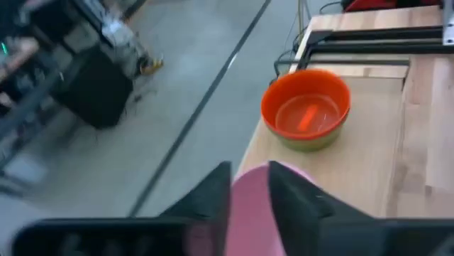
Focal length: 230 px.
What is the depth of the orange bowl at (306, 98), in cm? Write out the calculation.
Physical span: about 11.6 cm
Opposite edges: (268, 88), (341, 124)
Span in the image = sqrt((341 - 268)^2 + (124 - 88)^2) = 81 px
Distance = focal length * physical span / span in the image = 230 * 11.6 / 81 = 32.9 cm
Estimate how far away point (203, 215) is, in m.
0.059
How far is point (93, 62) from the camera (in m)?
2.105
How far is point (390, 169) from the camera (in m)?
0.279
